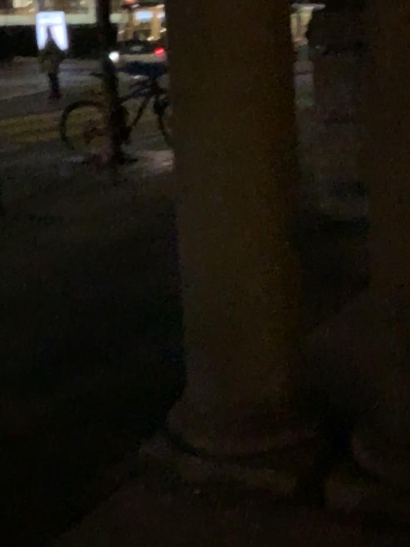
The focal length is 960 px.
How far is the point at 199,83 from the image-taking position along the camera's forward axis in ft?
9.68

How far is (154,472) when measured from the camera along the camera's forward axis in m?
3.24

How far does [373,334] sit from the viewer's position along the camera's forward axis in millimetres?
4230

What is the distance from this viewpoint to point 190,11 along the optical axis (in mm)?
2898

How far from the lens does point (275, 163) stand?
115 inches

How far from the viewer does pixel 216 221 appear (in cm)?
303

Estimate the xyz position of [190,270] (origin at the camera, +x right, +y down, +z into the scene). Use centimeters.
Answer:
(-5, -1, 313)

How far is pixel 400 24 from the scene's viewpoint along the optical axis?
2.61 m

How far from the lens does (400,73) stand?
2644 mm

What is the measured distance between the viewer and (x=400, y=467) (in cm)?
294
